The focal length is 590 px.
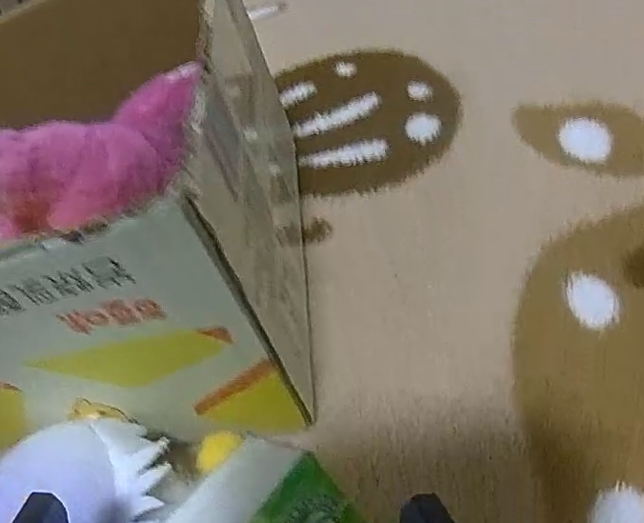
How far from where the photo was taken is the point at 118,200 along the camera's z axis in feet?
0.58

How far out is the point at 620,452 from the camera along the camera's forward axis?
15.8cm

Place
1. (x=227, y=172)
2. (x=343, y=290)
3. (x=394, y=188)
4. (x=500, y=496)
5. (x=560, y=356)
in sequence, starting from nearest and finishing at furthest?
(x=227, y=172)
(x=500, y=496)
(x=560, y=356)
(x=343, y=290)
(x=394, y=188)

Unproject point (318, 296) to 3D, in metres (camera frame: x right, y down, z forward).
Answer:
(-0.001, 0.013, 0.220)

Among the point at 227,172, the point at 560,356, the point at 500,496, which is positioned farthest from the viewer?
the point at 560,356

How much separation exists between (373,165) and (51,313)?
168mm

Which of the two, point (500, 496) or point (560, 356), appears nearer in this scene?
point (500, 496)

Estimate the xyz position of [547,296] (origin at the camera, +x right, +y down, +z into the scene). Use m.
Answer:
(0.080, 0.010, 0.197)

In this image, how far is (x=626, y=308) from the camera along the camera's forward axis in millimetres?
187

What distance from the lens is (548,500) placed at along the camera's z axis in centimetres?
15.5

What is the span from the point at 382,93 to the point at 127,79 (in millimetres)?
126

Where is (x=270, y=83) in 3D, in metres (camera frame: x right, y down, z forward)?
(-0.019, -0.070, 0.224)

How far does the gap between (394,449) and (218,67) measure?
0.12m

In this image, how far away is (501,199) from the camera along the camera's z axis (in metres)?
0.23

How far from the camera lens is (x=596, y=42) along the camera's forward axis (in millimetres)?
292

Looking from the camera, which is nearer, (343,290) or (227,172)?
(227,172)

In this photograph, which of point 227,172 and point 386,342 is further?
point 386,342

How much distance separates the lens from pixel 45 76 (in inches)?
8.85

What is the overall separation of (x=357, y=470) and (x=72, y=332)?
96 mm

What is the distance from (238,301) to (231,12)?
100mm

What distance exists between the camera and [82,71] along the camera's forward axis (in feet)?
0.74

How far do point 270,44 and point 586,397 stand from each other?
27.6 centimetres

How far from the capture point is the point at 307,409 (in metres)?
0.18
